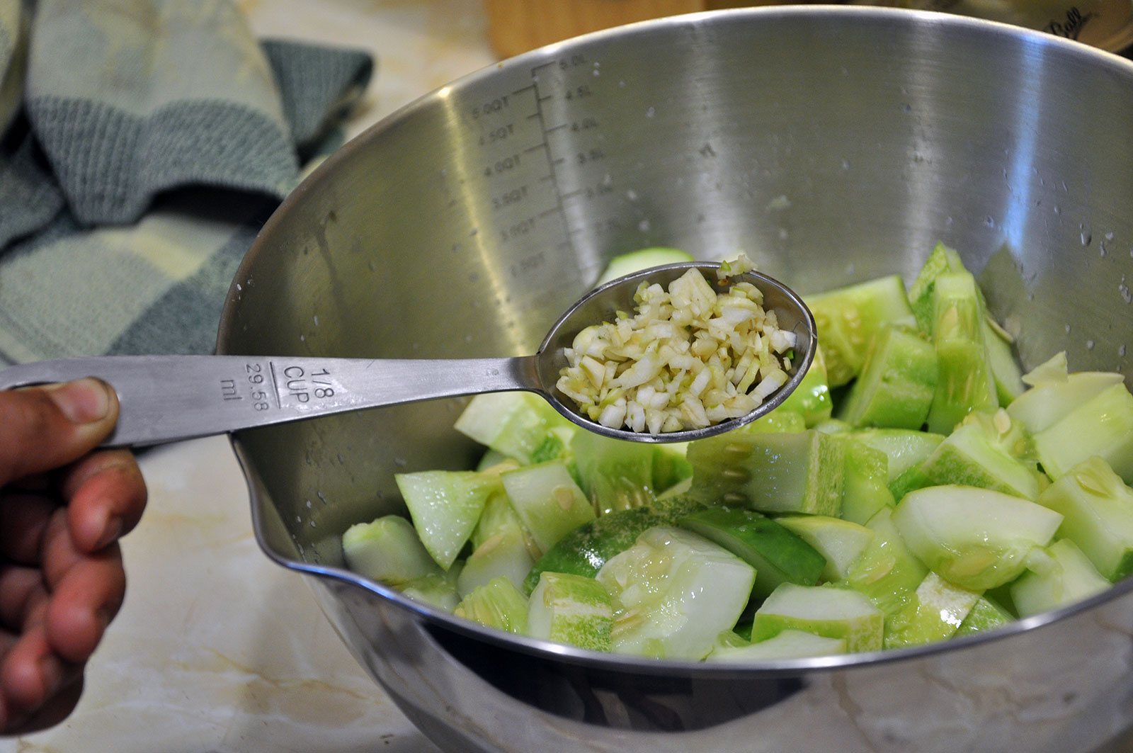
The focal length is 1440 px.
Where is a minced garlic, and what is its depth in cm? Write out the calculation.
Location: (680, 356)
Edges: (560, 388), (793, 333)
Size in pixels = √((793 - 560)² + (388 - 333)²) = 239 px
Actual size ≈ 5.7 cm
Distance from the camera = focal length · actual size / size in pixels = 1440 · 5.7 / 239 = 34.3 cm
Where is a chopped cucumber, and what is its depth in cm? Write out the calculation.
Location: (972, 532)
Edges: (893, 521), (1049, 541)
Size in pixels = √((1049 - 893)² + (541 - 521)²) = 157 px
Actual size ≈ 3.6 cm
Distance from the camera = focal length · actual size / size in pixels = 1440 · 3.6 / 157 = 33.0 cm
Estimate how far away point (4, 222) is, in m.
0.483
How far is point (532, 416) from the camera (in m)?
0.389
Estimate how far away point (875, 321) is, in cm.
39.4
